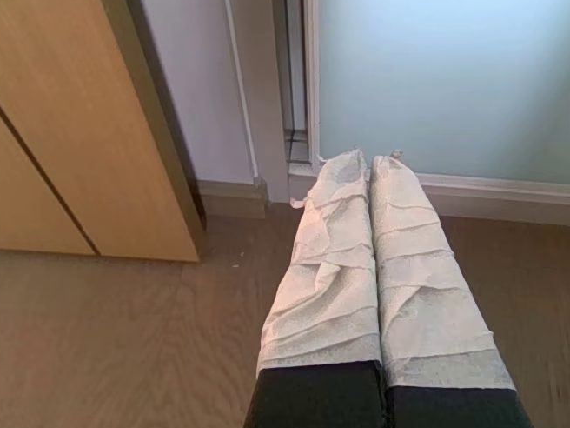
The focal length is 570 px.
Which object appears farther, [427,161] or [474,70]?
[427,161]

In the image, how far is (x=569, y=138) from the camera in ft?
2.365

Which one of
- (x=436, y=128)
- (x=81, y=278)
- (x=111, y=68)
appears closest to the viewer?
(x=111, y=68)

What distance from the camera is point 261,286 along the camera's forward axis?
819mm

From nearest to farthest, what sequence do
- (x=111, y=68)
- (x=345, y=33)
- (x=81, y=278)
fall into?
1. (x=111, y=68)
2. (x=345, y=33)
3. (x=81, y=278)

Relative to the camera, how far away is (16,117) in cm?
59.6

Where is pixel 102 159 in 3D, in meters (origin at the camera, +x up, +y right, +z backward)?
(0.061, -0.203, -0.642)

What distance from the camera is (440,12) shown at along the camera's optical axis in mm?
593

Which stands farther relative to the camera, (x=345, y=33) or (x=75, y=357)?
(x=75, y=357)

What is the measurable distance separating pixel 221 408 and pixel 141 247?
0.245 m

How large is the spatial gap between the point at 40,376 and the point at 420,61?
63.5 centimetres

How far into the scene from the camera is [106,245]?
2.667 ft

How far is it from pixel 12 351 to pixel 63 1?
1.705 feet

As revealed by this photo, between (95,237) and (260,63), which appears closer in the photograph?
(260,63)

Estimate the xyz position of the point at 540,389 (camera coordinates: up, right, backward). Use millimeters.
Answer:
(-227, 331, -720)

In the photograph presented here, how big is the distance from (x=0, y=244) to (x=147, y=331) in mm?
258

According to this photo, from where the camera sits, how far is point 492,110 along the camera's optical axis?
2.295 feet

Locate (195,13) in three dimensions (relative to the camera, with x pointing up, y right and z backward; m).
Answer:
(0.211, -0.093, -0.593)

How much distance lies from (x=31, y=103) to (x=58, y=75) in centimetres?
6.0

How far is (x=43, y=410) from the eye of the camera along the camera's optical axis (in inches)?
29.22

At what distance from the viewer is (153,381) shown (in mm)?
755

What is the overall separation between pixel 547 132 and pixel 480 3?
0.744 feet

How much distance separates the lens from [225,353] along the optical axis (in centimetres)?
77.0
